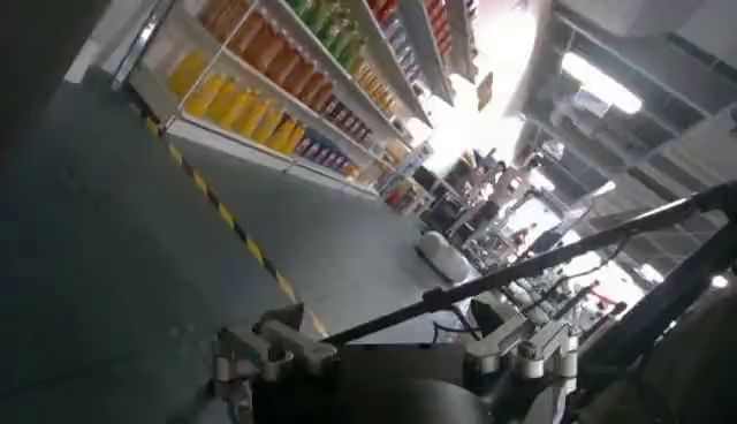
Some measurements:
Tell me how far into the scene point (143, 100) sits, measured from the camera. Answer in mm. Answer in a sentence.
Relative to the camera, point (143, 100) sits at a depth of 1574 mm.
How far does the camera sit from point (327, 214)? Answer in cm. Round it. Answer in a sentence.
Point (327, 214) lies at roughly 266 cm from the camera.
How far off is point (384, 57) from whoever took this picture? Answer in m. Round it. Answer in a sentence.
Relative to the camera, point (384, 57) sits at a depth of 2.41 m.
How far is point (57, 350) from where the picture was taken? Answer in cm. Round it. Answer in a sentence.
Along the camera's viewing axis, point (57, 350) is 61 cm out.
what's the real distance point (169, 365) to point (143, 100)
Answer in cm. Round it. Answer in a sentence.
The direct distance between point (169, 365) and point (143, 100) works out to 126 cm.
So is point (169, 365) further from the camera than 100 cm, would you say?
No
